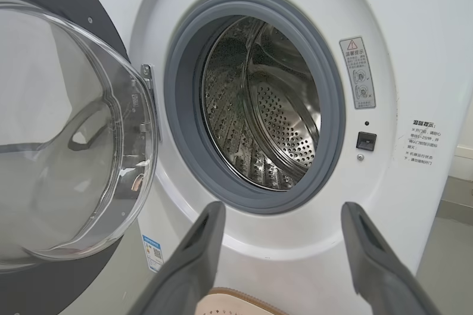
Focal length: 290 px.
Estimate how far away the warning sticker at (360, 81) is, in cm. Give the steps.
True size ≈ 7.9 cm
Endpoints: (350, 38), (367, 108)
Size in pixels = √((367 − 350)² + (108 − 38)²) = 72 px
Depth = focal length × true size / size in pixels = 290 × 7.9 / 72 = 31.8 cm
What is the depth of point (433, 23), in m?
0.265
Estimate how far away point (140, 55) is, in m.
0.500
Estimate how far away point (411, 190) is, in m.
0.324
